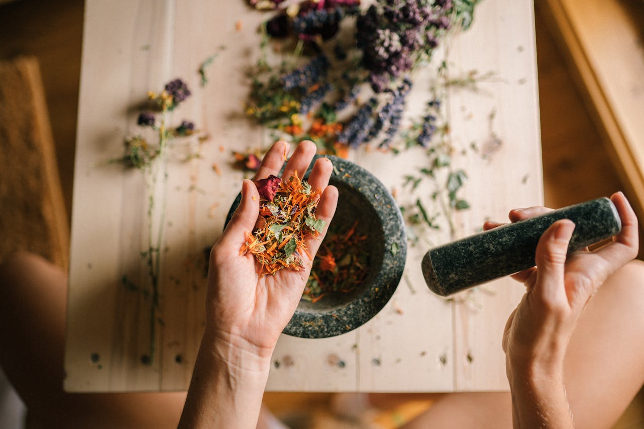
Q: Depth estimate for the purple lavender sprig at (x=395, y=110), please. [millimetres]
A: About 485 mm
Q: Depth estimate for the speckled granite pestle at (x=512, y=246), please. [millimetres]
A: About 400 mm
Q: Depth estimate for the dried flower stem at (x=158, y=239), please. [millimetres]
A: About 498 mm
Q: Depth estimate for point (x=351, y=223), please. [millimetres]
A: About 476 mm
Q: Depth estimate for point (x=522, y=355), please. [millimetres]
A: About 395 mm
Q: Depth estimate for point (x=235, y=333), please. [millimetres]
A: About 402 mm
